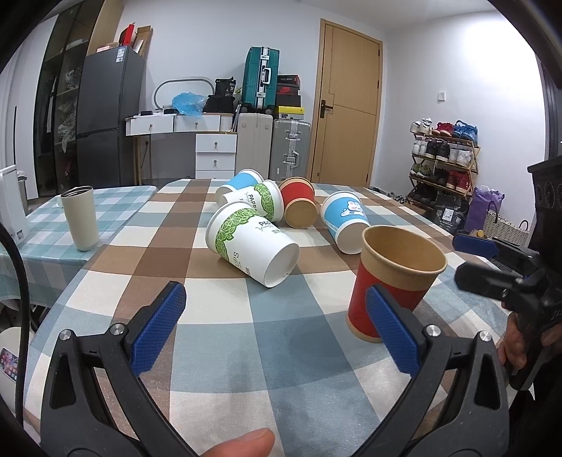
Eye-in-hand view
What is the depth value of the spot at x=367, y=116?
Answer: about 3.10 m
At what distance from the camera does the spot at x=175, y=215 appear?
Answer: about 0.39 m
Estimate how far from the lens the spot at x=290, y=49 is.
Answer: about 2.36 m
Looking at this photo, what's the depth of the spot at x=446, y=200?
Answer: about 1.71 m
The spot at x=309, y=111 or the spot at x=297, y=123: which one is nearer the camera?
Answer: the spot at x=297, y=123
